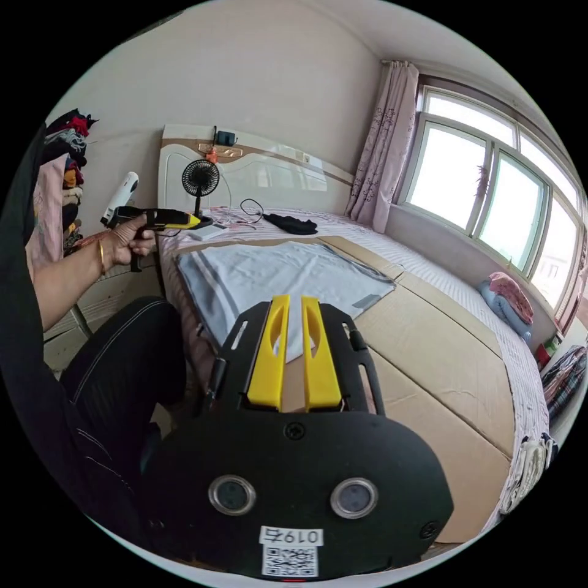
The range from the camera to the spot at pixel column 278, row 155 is 110 cm.
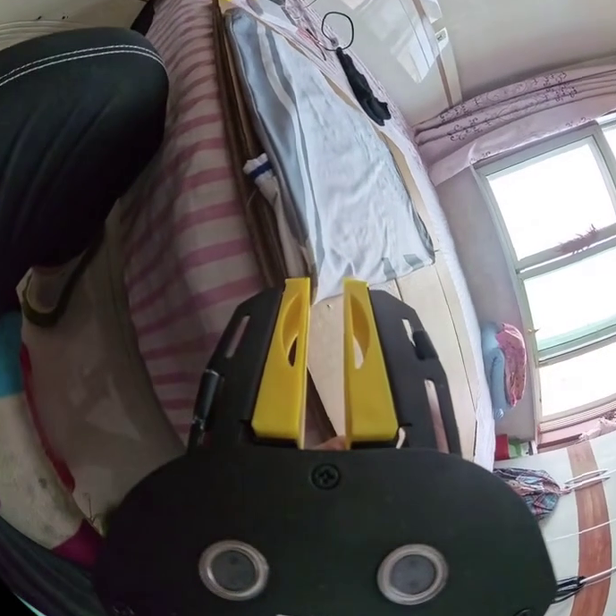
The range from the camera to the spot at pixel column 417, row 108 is 146 cm.
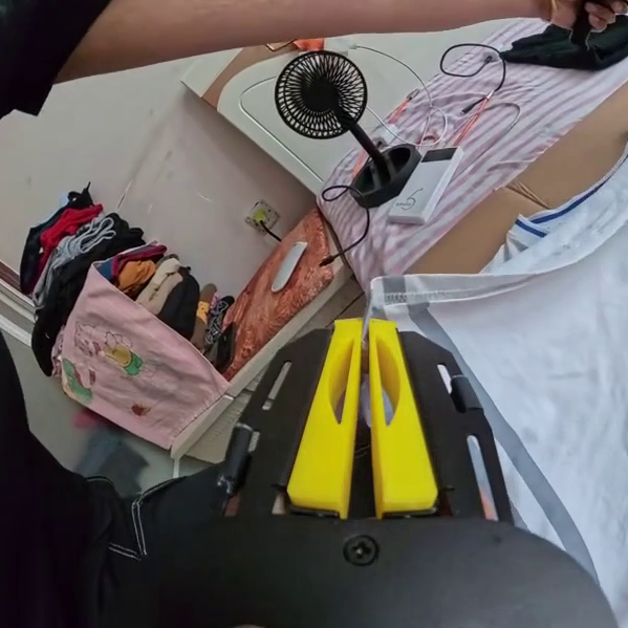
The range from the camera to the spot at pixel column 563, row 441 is 16 cm.
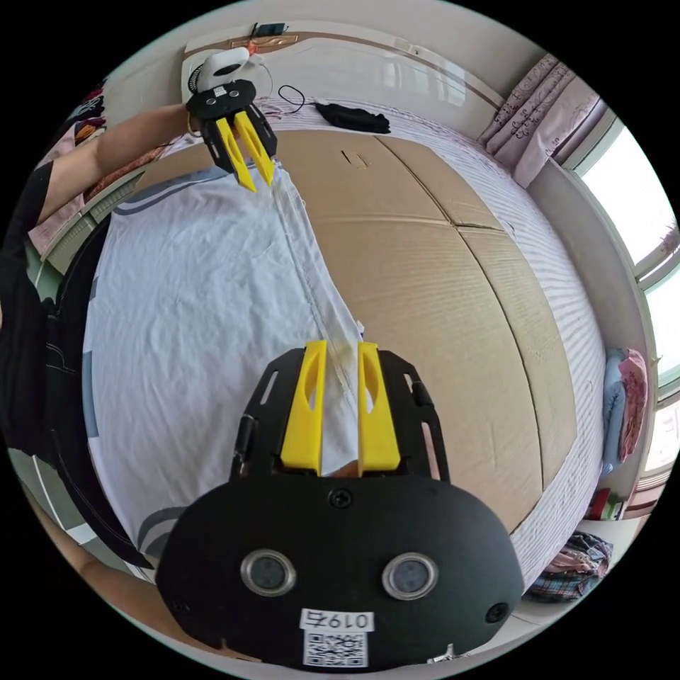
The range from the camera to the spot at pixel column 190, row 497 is 15 cm.
